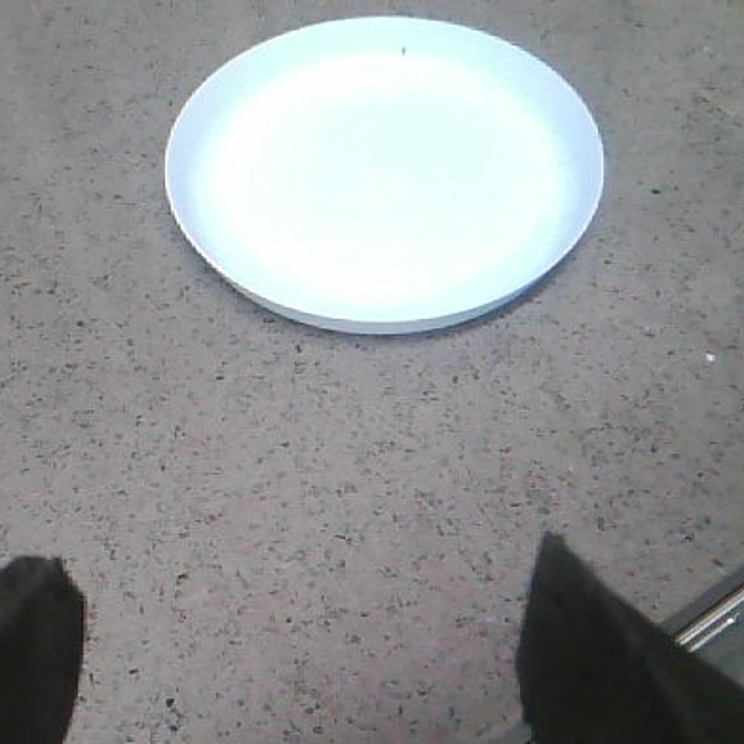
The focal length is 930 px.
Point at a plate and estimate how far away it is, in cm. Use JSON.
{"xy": [378, 171], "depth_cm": 40.6}
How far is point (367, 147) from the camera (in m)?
0.41
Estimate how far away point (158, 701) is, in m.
0.29
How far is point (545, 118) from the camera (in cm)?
41.2
